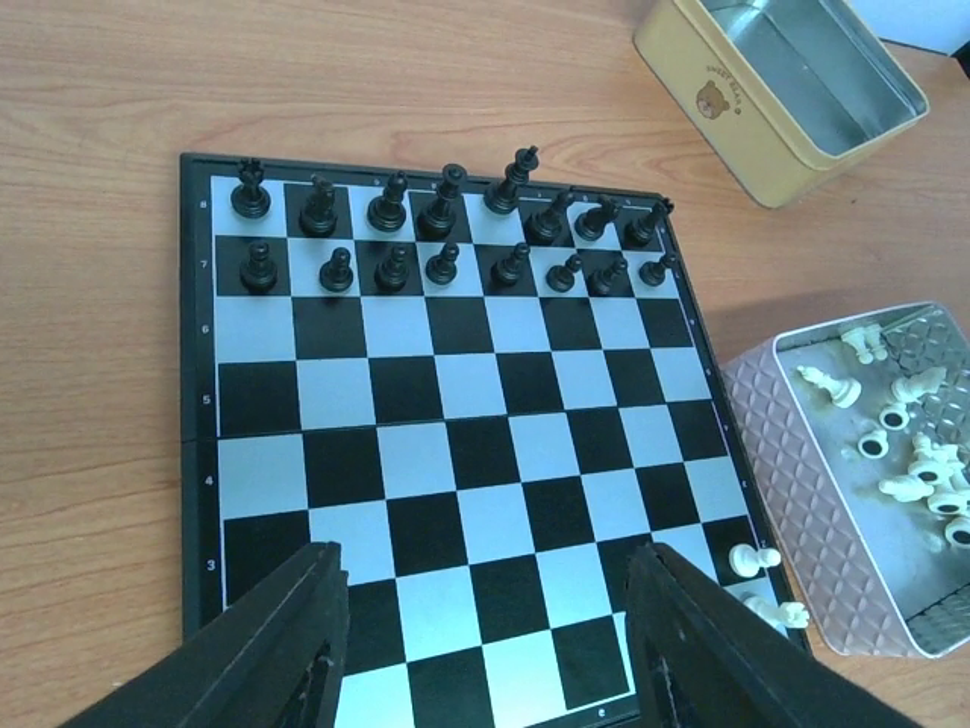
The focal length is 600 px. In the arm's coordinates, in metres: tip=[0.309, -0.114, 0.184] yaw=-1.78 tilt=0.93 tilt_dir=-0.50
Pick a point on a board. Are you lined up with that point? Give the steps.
Board: at (487, 439)
Spot straight below the gripper: (345, 619)
Error right in the image ≈ 0.058 m
Error up in the image ≈ 0.079 m
Image right, in the arm's axes = (cos(yaw), sin(yaw)) = (cos(-1.78), sin(-1.78)) = (-0.208, -0.978)
Image up, in the arm's axes = (-sin(yaw), cos(yaw)) = (0.978, -0.208)
Move = error right × image right + error up × image up = 0.058 × (-0.208, -0.978) + 0.079 × (0.978, -0.208) = (0.065, -0.073) m
Goal = tip + move = (0.309, -0.114) + (0.065, -0.073) = (0.374, -0.187) m
Distance to move = √(0.065² + (-0.073)²) = 0.098 m
Lined up (within 0.02 m)? 0.098 ≥ 0.02, so no
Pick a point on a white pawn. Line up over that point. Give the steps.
White pawn: at (746, 560)
Spot straight below the gripper: (345, 619)
Error right in the image ≈ 0.192 m
Error up in the image ≈ 0.029 m
Image right, in the arm's axes = (cos(yaw), sin(yaw)) = (cos(-1.78), sin(-1.78)) = (-0.208, -0.978)
Image up, in the arm's axes = (-sin(yaw), cos(yaw)) = (0.978, -0.208)
Move = error right × image right + error up × image up = 0.192 × (-0.208, -0.978) + 0.029 × (0.978, -0.208) = (-0.012, -0.194) m
Goal = tip + move = (0.309, -0.114) + (-0.012, -0.194) = (0.297, -0.308) m
Distance to move = √((-0.012)² + (-0.194)²) = 0.194 m
Lined up before the move (within 0.02 m)? 0.194 ≥ 0.02, so no
